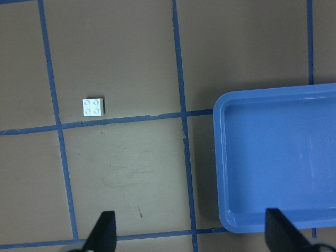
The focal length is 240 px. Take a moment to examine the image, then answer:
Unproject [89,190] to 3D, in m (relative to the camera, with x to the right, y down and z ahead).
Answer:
(-0.155, 0.127, 0.488)

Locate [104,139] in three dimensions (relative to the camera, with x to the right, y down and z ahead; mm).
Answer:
(-122, 27, 475)

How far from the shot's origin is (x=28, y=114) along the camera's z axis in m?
0.473

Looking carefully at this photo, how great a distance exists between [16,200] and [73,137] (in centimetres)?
17.8

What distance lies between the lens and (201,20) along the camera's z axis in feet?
1.461

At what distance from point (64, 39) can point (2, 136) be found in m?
0.225

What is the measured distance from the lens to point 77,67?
461mm

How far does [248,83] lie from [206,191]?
0.222 m

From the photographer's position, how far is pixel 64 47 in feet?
1.501

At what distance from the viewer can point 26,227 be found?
500 millimetres

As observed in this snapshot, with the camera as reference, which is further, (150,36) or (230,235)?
(230,235)

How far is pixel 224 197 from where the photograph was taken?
1.462 feet

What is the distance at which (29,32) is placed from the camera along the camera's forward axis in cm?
45.6

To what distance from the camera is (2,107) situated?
473 millimetres

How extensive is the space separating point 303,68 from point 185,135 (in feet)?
0.819

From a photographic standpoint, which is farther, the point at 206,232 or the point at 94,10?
the point at 206,232

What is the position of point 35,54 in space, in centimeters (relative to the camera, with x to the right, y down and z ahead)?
(-24.9, -13.5, 46.0)

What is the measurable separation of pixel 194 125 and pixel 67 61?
26.6 centimetres

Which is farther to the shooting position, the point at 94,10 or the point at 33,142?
the point at 33,142

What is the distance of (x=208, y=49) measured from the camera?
1.479ft

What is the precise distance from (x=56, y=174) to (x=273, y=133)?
0.427 meters
